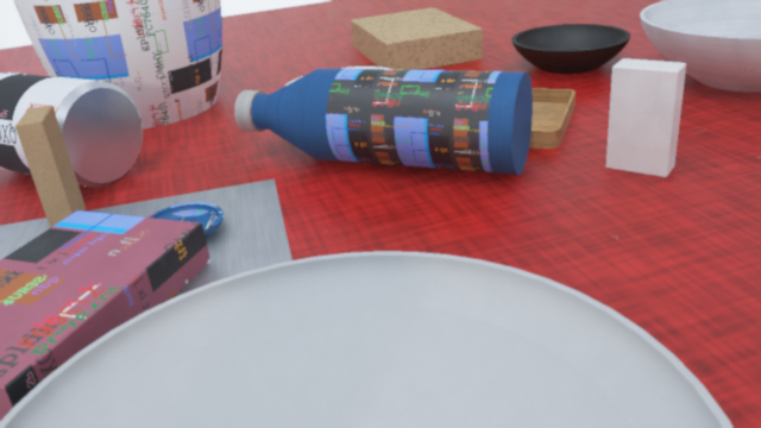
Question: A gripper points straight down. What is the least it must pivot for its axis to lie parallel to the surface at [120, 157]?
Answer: 0°.

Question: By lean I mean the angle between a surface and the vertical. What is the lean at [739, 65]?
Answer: 41°.

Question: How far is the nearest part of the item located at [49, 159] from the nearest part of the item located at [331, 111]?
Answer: 0.117 m.

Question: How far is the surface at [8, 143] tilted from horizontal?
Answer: 87°.

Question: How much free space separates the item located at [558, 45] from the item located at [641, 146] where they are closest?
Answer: 0.174 m.

